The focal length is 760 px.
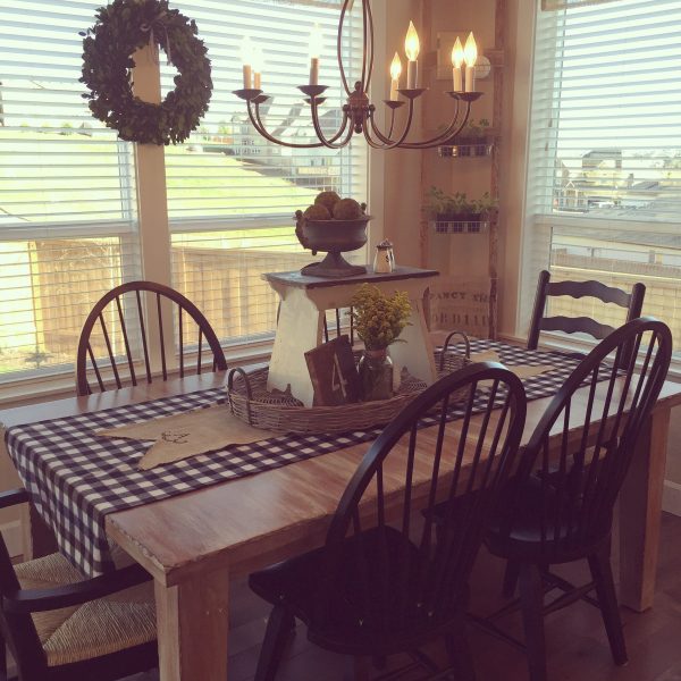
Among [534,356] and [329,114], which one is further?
[329,114]

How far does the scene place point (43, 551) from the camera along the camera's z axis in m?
2.00

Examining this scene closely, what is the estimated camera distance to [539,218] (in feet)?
11.6

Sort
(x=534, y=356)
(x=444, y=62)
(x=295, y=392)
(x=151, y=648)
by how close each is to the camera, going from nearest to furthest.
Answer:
(x=151, y=648) → (x=295, y=392) → (x=534, y=356) → (x=444, y=62)

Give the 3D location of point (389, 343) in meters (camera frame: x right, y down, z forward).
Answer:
(0.13, 0.01, 1.93)

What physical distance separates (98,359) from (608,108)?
232 cm

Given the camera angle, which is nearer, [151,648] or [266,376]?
[151,648]

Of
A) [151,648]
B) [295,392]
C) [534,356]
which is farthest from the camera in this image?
[534,356]

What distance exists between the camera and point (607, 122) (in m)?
3.17

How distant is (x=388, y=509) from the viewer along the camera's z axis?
1583 mm

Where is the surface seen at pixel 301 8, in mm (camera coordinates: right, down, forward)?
(-170, -1443, 3301)

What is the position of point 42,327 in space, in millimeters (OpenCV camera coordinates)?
(-1100, -48, 2803)

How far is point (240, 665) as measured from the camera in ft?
7.01

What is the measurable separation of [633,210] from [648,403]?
153 cm

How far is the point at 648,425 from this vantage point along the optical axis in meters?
2.21

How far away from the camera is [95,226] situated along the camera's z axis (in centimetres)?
288

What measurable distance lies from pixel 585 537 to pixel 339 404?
27.3 inches

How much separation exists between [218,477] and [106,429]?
440 mm

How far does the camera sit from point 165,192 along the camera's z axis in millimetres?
2994

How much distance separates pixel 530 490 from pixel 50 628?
1.28m

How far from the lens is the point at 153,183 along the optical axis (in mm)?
2949

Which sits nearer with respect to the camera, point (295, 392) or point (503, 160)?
point (295, 392)

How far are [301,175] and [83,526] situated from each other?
7.50ft
